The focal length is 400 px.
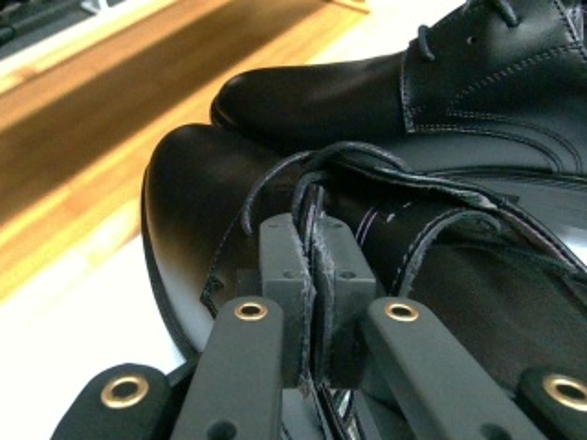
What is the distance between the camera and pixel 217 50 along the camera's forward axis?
37.8 cm

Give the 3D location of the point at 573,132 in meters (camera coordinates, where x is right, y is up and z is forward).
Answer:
(0.118, 0.037, 0.176)

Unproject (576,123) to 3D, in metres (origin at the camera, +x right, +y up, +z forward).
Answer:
(0.118, 0.040, 0.174)

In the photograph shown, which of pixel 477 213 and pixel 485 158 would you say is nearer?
pixel 477 213

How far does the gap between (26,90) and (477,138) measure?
36.1 cm

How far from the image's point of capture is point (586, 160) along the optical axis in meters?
0.180

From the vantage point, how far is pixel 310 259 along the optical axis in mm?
93

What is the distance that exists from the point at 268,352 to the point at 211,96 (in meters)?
0.312

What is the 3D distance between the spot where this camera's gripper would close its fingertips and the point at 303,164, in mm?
58

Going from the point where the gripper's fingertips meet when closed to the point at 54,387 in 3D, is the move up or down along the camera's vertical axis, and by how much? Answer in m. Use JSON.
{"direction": "down", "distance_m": 0.080}

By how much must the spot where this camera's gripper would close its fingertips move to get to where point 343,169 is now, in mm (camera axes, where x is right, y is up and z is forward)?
(17, 26, 34)

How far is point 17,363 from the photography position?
0.203 metres

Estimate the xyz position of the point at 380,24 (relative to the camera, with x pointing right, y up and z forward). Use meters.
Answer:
(0.088, 0.200, 0.412)

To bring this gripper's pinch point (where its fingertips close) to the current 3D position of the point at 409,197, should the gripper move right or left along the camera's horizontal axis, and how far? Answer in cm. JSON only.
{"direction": "right", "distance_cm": 3.6}

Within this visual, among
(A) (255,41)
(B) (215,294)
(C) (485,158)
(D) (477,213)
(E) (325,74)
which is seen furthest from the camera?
(A) (255,41)

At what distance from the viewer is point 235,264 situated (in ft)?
0.488

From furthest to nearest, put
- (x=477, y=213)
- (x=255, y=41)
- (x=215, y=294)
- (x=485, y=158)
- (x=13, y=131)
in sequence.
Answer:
(x=255, y=41), (x=13, y=131), (x=485, y=158), (x=215, y=294), (x=477, y=213)

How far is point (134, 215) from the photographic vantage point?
25.3cm

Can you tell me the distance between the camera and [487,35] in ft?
0.578

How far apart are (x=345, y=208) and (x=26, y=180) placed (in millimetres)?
254

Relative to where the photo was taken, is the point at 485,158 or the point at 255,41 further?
the point at 255,41

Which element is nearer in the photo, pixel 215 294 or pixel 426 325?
pixel 426 325

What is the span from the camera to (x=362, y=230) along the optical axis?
0.126 meters

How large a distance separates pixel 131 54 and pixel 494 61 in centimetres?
32.4

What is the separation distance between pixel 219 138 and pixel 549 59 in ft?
0.504

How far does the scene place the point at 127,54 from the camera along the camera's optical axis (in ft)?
1.216

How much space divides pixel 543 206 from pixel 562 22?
85 millimetres
